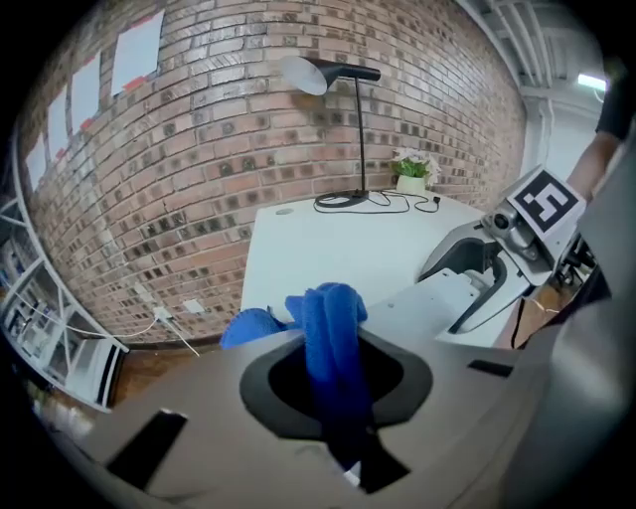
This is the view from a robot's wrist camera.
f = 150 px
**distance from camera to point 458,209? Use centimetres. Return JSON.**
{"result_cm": 44.4}

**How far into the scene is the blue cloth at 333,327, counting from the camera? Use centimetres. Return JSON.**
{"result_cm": 7.7}

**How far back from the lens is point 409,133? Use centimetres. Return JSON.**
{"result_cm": 54.2}

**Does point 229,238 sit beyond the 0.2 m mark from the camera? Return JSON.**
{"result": true}

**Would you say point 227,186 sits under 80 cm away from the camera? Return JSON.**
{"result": true}

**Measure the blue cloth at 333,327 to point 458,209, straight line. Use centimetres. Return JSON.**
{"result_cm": 62.5}

